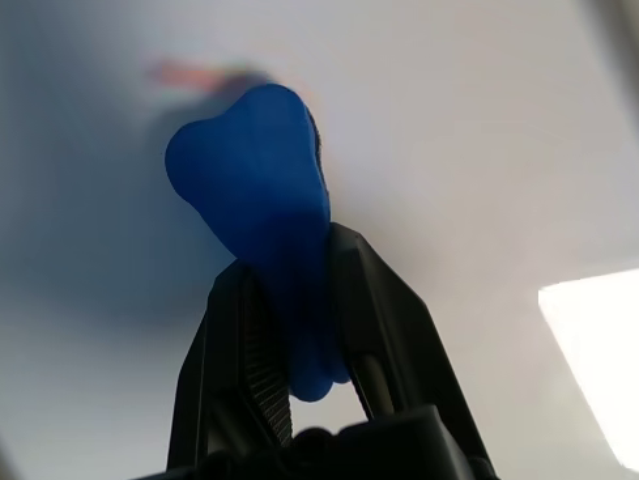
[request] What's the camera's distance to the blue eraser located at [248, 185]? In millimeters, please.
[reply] 119 millimeters
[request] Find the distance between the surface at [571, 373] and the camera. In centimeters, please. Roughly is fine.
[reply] 17 centimeters
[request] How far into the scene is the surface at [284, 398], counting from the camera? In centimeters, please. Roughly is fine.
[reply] 12 centimeters
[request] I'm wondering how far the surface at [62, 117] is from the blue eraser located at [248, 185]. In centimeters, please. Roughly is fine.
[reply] 6 centimeters
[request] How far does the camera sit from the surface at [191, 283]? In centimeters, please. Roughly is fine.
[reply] 16 centimeters
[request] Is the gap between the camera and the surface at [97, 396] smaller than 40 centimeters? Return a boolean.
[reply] true
